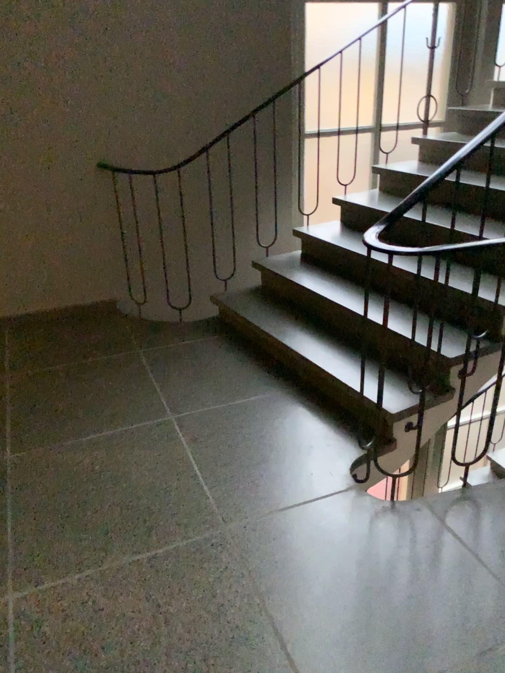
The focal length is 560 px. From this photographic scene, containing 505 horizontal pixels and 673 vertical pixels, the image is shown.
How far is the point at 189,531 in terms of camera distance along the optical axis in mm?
1854

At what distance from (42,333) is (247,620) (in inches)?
91.3

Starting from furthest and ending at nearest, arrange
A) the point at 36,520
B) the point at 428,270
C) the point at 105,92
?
1. the point at 105,92
2. the point at 428,270
3. the point at 36,520

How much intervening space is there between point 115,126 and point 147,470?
6.88 ft

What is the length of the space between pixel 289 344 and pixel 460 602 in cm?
140

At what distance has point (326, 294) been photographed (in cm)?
292

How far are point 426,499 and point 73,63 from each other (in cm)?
282

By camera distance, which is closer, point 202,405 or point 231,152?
point 202,405

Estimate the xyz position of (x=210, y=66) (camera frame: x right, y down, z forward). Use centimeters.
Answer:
(-25, -158, 334)

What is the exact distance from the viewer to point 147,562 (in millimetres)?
1735

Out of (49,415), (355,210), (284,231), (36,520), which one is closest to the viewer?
(36,520)

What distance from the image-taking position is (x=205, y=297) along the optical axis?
3.55 metres

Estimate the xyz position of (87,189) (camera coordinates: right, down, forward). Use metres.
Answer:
(-0.98, -0.84, 3.33)

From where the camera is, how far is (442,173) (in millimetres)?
2178

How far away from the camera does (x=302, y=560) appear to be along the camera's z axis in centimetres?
173

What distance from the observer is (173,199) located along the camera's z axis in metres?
3.55

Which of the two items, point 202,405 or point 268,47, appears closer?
point 202,405

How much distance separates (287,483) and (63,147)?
2314 millimetres

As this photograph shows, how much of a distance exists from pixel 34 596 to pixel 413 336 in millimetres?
1546

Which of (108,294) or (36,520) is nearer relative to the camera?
(36,520)

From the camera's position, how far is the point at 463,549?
5.70 feet

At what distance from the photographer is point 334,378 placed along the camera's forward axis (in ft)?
8.02

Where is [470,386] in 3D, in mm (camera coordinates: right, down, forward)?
(736, 192, 1869)
